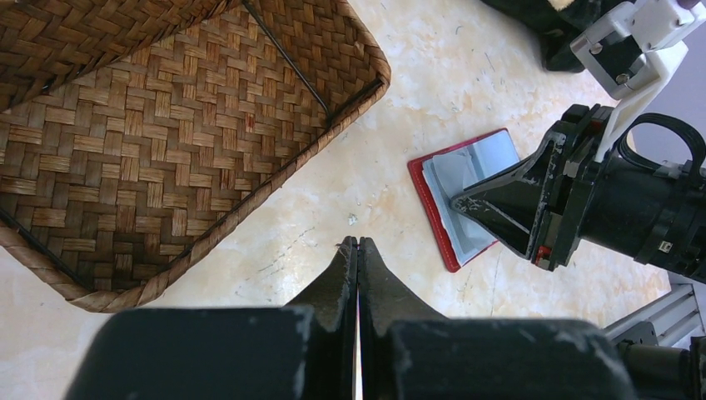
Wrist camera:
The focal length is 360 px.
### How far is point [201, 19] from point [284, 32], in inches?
The distance is about 2.1 in.

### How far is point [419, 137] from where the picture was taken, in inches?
Looks like 12.8 in.

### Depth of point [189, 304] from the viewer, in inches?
Maybe 8.0 in.

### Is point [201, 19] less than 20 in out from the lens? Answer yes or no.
Yes

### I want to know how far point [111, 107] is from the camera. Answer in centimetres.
Roughly 19.8 cm from the viewpoint.

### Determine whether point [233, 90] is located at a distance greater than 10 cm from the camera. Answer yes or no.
Yes

